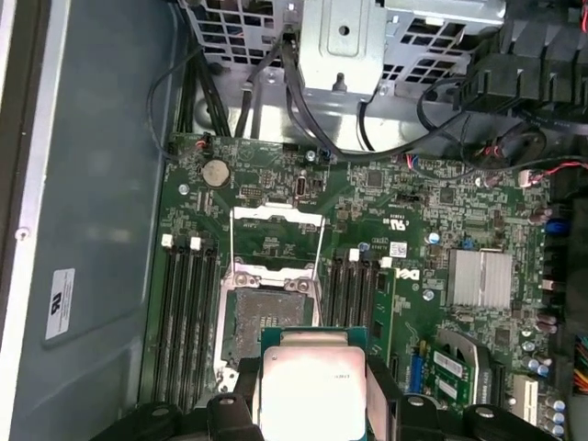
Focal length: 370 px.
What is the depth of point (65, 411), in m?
0.18
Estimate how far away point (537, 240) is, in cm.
28.7
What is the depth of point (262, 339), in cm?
15.1
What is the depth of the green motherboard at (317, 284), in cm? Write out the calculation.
Physical size ≈ 29.9 cm
Opposite edges: (153, 268), (538, 306)
Size in pixels = √((538 − 153)² + (306 − 268)²) = 387 px
Distance = focal length × physical size ÷ size in pixels = 370 × 29.9 ÷ 387 = 28.6 cm
